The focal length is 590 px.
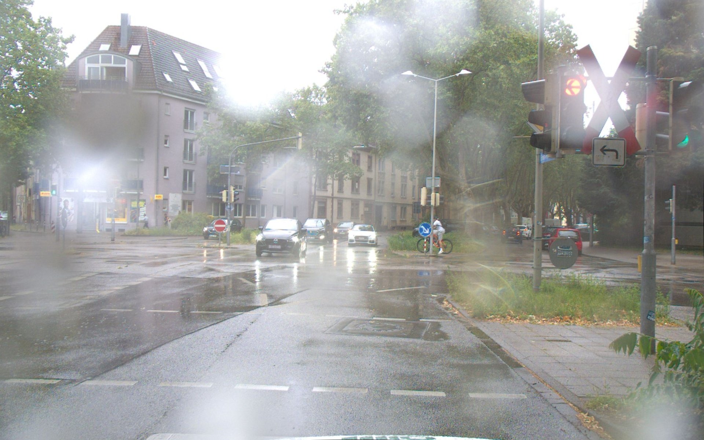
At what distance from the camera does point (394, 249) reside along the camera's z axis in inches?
1276

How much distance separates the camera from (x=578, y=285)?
1179 cm

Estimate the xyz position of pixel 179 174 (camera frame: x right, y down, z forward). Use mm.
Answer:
(-16517, -3738, 54996)

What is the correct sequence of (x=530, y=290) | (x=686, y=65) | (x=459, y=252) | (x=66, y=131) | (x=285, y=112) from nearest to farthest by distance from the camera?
(x=686, y=65) < (x=530, y=290) < (x=459, y=252) < (x=66, y=131) < (x=285, y=112)

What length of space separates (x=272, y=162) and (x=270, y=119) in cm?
1239

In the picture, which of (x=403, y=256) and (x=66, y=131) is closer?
(x=403, y=256)

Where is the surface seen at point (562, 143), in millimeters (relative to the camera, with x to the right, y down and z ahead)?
(2478, -839, 7163)

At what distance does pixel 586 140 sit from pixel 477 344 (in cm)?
274

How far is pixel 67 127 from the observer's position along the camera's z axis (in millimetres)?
37550

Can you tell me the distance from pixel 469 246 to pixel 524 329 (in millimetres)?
24057

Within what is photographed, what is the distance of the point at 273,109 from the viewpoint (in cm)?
5484

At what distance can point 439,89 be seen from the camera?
32.1 meters

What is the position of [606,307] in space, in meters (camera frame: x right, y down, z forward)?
(4.11, 1.43, 9.80)

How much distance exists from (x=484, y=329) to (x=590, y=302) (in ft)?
8.85

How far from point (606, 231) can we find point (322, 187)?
126 ft

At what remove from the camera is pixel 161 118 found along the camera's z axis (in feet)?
174

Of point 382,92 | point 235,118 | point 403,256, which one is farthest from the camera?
point 235,118

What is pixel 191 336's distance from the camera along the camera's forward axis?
740 cm

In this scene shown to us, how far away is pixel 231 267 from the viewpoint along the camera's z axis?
2988cm

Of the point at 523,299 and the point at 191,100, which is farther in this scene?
the point at 191,100

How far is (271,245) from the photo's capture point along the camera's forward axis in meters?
22.7

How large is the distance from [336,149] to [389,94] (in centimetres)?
3265

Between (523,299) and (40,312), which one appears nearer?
(40,312)
